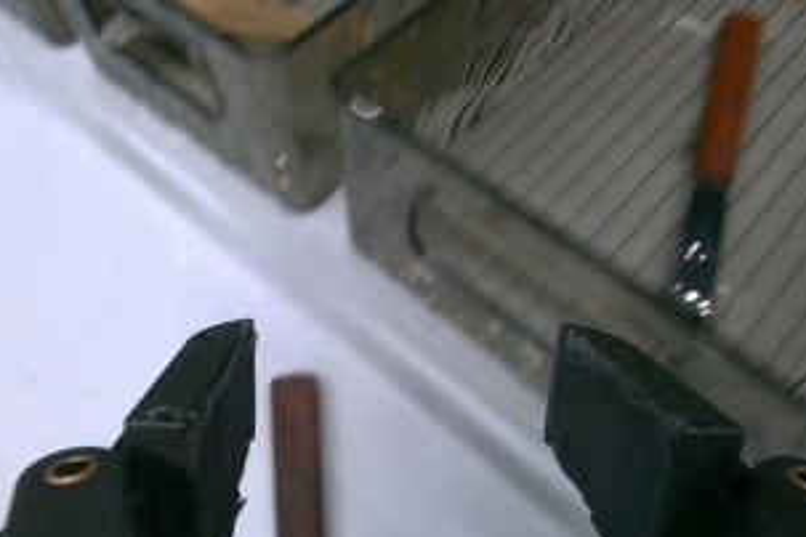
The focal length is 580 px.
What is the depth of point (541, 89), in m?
0.256
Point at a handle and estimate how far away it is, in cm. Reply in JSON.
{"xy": [299, 506], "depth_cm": 17.8}
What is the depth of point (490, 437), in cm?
18.9
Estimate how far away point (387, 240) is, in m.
0.196
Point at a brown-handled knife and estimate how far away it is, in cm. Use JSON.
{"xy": [714, 160], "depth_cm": 22.1}
